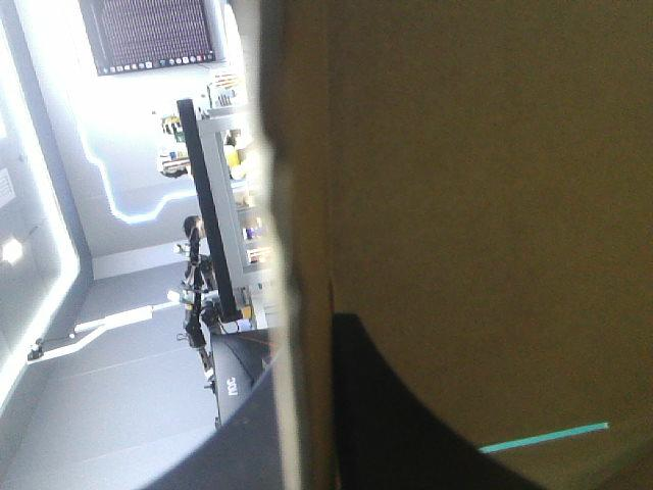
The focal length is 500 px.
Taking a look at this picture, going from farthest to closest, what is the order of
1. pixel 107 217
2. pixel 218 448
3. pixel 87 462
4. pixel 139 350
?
pixel 107 217 > pixel 139 350 > pixel 87 462 > pixel 218 448

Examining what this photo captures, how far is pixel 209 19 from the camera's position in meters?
4.11

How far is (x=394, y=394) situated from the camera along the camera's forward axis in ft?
0.27

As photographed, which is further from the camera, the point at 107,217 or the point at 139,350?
the point at 107,217

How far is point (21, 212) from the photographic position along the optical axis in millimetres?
3662

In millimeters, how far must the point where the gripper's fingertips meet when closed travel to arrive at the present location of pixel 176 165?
3369

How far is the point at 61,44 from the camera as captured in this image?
153.01 inches

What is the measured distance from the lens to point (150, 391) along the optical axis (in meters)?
2.90

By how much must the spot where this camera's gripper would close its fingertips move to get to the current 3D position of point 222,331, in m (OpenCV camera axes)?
(-0.359, 0.370, 1.699)

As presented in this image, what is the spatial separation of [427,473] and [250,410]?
2.9 centimetres

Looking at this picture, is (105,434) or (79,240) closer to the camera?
(105,434)

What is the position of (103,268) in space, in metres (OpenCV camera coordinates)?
(-1.902, 0.428, 4.419)

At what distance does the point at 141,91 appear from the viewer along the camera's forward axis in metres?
4.13

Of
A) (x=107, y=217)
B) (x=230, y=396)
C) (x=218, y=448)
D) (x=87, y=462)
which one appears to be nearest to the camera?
(x=218, y=448)

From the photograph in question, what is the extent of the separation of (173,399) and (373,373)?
3011mm

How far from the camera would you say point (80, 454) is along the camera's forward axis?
255.0cm

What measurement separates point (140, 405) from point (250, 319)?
1361 millimetres

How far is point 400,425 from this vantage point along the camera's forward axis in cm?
7.3

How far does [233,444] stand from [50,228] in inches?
174.66

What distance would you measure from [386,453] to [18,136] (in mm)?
4312

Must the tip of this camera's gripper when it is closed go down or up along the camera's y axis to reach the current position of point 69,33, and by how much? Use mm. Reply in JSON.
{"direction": "up", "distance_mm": 1455}

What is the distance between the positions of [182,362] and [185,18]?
8.792 feet

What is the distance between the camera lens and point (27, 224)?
3.70 metres

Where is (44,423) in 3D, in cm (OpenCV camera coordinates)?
(-152.2, 111.5, 279.4)

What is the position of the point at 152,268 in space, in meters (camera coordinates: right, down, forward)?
(-1.499, 0.434, 4.475)

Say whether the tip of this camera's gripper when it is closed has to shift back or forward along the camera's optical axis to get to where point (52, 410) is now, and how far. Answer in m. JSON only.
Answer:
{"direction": "forward", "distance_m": 2.749}

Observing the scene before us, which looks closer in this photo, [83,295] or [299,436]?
[299,436]
